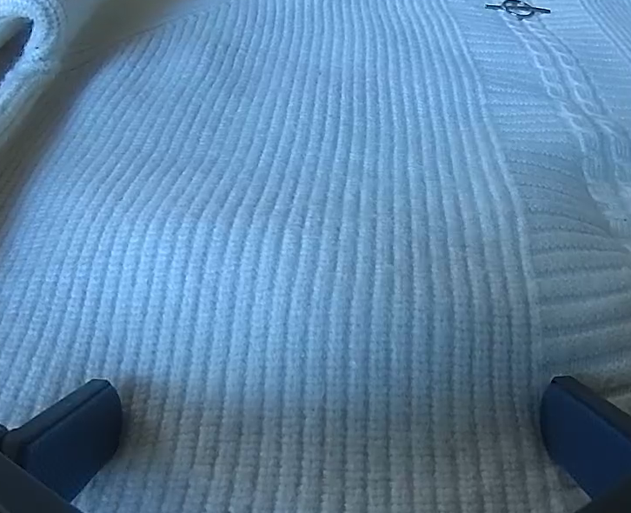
Between the point at 136,374 and the sweater at 308,193, the distance is 8.1 centimeters.
Between the point at 437,293 and the point at 91,27, the distance is 23.4 centimeters.
Between the point at 355,235 and the point at 436,456, the distance is 7.4 centimeters.
Between the point at 255,237 and the point at 449,229, the distance is 5.6 centimeters.
From the camera's viewpoint, the farther of the point at 91,27 and the point at 437,293 is the point at 91,27.
